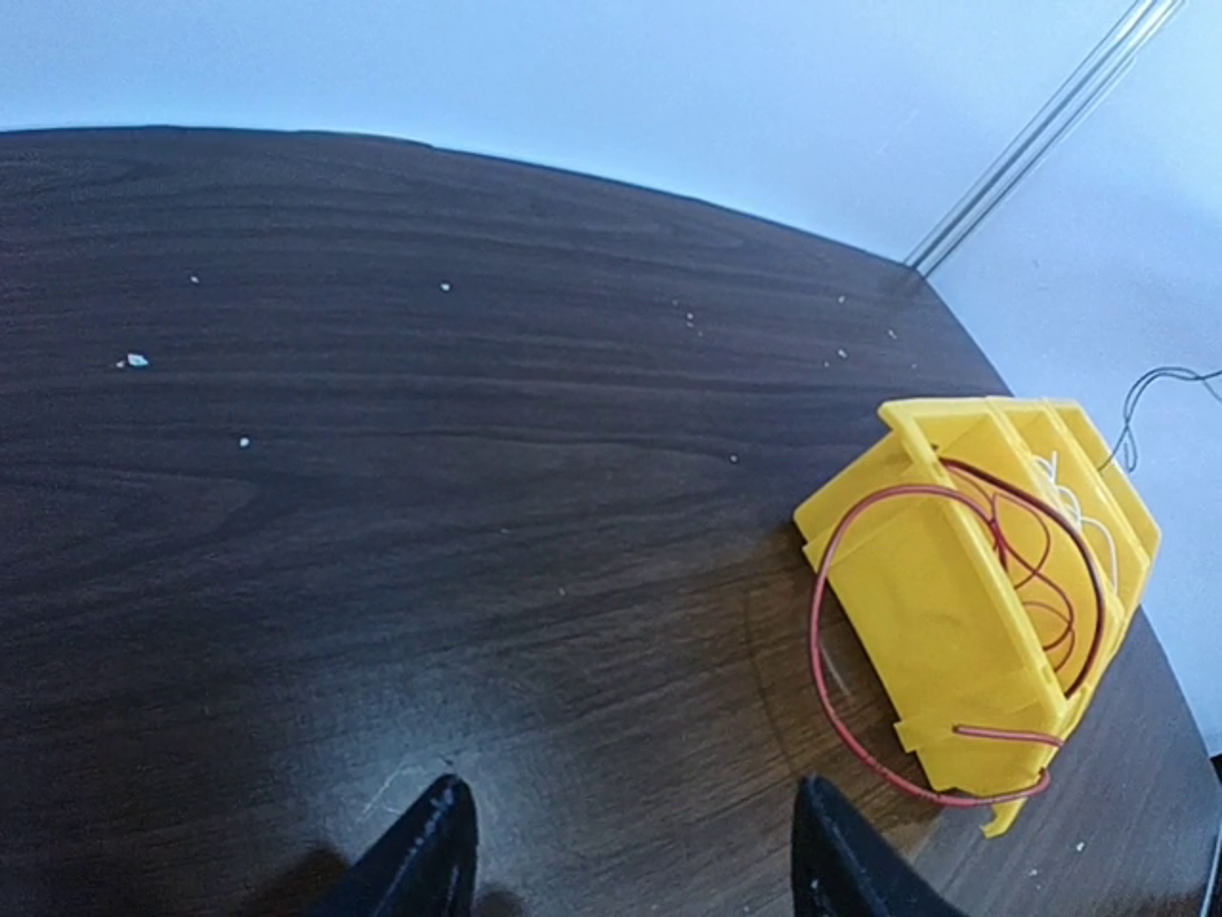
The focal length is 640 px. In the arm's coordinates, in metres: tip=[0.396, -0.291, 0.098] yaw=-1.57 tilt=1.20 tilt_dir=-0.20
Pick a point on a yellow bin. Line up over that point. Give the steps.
Yellow bin: at (957, 639)
Going straight down, the gripper lands at: (487, 859)
Error right in the image ≈ 0.162 m
Error up in the image ≈ 0.080 m
Image right, in the arm's axes = (cos(yaw), sin(yaw)) = (cos(-1.57), sin(-1.57)) = (0.001, -1.000)
Image up, in the arm's axes = (-sin(yaw), cos(yaw)) = (1.000, 0.001)
Move = error right × image right + error up × image up = 0.162 × (0.001, -1.000) + 0.080 × (1.000, 0.001) = (0.080, -0.162) m
New position = tip + move = (0.396, -0.291) + (0.080, -0.162) = (0.476, -0.453) m
Length of the move = √(0.080² + (-0.162)²) = 0.181 m
Lined up already (within 0.02 m)? 0.181 ≥ 0.02, so no
